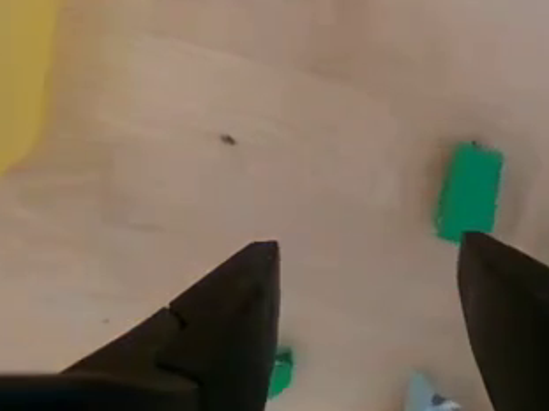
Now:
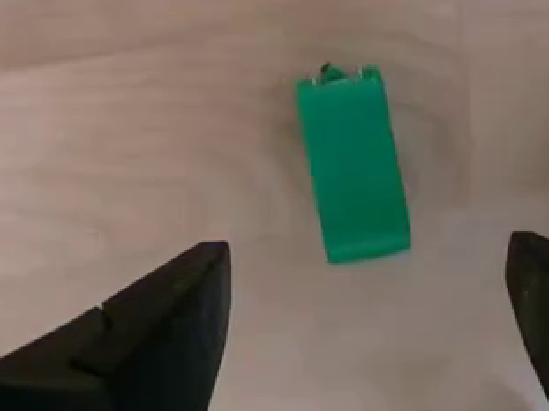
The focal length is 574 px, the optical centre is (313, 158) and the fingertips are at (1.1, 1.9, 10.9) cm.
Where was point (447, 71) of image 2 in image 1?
[533, 169]
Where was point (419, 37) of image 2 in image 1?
[527, 147]
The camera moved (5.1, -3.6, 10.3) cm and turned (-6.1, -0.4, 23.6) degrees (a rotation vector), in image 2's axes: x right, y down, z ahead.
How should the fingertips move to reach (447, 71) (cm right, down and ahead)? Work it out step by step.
Same point in image 1: (533, 169)
Lens distortion: small
Corrected for the turn = (533, 169) rotated by (6.1, 0.4, -23.6) degrees = (513, 18)
Disparity in x = 513 - 447 = 66 px
Pixels from centre = 513 - 313 = 200 px
Depth = (focal length * move right - pixels from centre * move ahead) / disparity = (574 * 5.1 - 200 * 10.3) / 66 = (2927.4 - 2060) / 66 = 867.4 / 66 = 13.1 cm
Right of the camera = (x - centre x) * depth / focal length = (447 - 313) * 13.1 / 574 = 3.1 cm
Down from the camera = (y - centre y) * depth / focal length = (71 - 158) * 13.1 / 574 = -2.0 cm
From the fingertips = (right, down, depth) - fingertips = (3.1, -2.0, 13.1) - (1.1, 1.9, 10.9) = (2.0, -3.9, 2.2) cm
Between the fingers? no
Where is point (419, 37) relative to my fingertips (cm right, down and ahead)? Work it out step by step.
Same point in image 1: (527, 147)
Lens distortion: small
Corrected for the turn = (527, 147) rotated by (6.1, 0.4, -23.6) degrees = (500, 0)
Disparity in x = 500 - 419 = 81 px
Pixels from centre = 500 - 313 = 187 px
Depth = (focal length * move right - pixels from centre * move ahead) / disparity = (574 * 5.1 - 187 * 10.3) / 81 = (2927.4 - 1926.1) / 81 = 1001.3 / 81 = 12.4 cm
Right of the camera = (x - centre x) * depth / focal length = (419 - 313) * 12.4 / 574 = 2.3 cm
Down from the camera = (y - centre y) * depth / focal length = (37 - 158) * 12.4 / 574 = -2.6 cm
From the fingertips = (right, down, depth) - fingertips = (2.3, -2.6, 12.4) - (1.1, 1.9, 10.9) = (1.2, -4.5, 1.5) cm
Between the fingers? no
